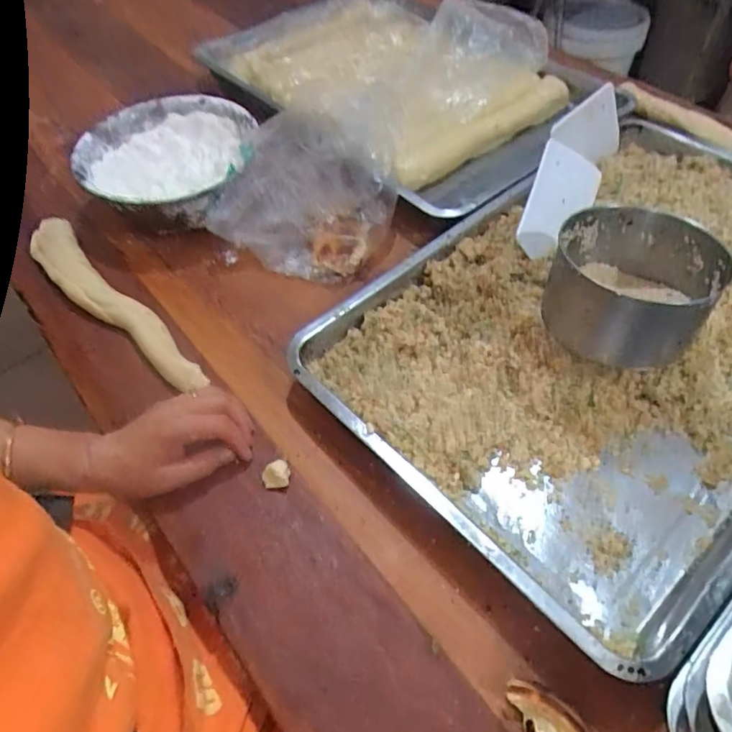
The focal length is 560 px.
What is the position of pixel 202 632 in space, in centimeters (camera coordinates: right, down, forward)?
(-13.5, 22.0, 45.9)

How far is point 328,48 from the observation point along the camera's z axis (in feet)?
2.950

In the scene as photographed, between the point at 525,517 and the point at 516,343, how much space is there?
164 millimetres

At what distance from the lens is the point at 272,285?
2.137ft

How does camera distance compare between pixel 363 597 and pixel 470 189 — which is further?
pixel 470 189

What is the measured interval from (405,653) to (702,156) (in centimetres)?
67.9

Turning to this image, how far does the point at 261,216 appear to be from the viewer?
2.110 ft

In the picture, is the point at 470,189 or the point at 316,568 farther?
the point at 470,189

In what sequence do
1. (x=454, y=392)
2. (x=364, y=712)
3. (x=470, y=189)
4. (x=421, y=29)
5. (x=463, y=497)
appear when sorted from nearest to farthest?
(x=364, y=712), (x=463, y=497), (x=454, y=392), (x=470, y=189), (x=421, y=29)

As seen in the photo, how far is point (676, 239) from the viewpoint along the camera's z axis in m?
0.515

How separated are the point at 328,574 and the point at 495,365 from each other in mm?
250

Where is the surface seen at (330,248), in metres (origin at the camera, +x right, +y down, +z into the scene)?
(-0.041, -0.136, 0.643)

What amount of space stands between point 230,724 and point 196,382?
285mm

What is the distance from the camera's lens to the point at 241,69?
0.879 metres

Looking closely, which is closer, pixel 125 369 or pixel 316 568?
pixel 316 568

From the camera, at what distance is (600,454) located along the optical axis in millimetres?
493

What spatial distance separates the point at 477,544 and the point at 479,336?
0.230 meters

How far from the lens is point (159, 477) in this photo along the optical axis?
47.2 centimetres

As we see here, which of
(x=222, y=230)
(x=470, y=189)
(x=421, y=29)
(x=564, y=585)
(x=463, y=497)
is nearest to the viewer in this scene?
(x=564, y=585)

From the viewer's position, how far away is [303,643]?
41.1cm

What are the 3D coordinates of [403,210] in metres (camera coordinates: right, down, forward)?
(0.044, -0.184, 0.659)

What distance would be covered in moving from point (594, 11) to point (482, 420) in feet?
5.969

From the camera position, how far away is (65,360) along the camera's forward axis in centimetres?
58.0
